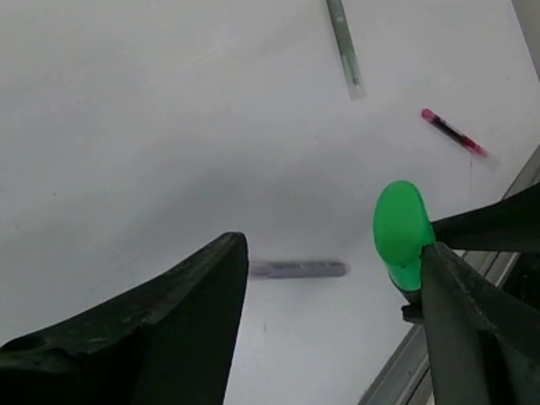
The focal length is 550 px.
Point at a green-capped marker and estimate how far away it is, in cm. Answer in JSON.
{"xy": [403, 230], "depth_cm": 15.8}
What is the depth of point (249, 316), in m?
0.37
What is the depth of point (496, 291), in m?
0.10
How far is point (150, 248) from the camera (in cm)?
32.1
